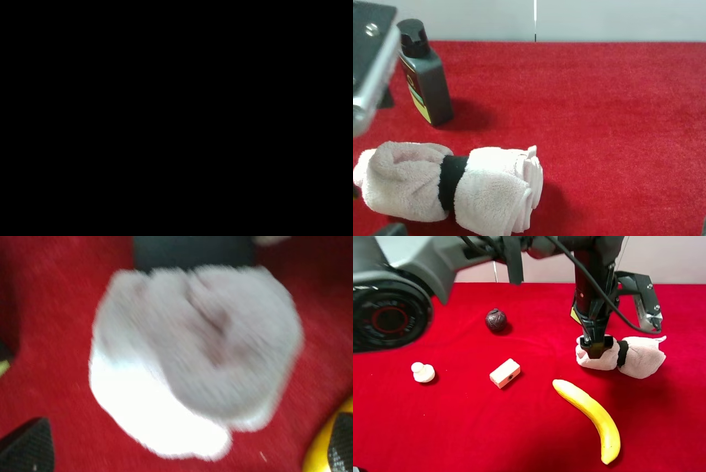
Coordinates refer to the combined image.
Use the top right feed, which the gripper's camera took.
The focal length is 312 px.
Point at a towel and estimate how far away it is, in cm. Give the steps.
Position in the image: (447, 184)
Endpoints: (361, 188), (540, 193)
Span in pixels = √((540 - 361)² + (193 - 188)²) = 179 px
Physical span ≈ 19.3 cm
Distance = focal length × physical span / span in pixels = 312 × 19.3 / 179 = 33.6 cm
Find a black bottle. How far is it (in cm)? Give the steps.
Position in the image: (425, 75)
Endpoints: (409, 18), (439, 124)
Span in pixels = √((439 - 409)² + (124 - 18)²) = 110 px
Physical span ≈ 15.6 cm
Distance = focal length × physical span / span in pixels = 312 × 15.6 / 110 = 44.2 cm
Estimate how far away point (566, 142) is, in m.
0.468
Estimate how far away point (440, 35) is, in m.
0.652
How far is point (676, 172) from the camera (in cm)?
43.0
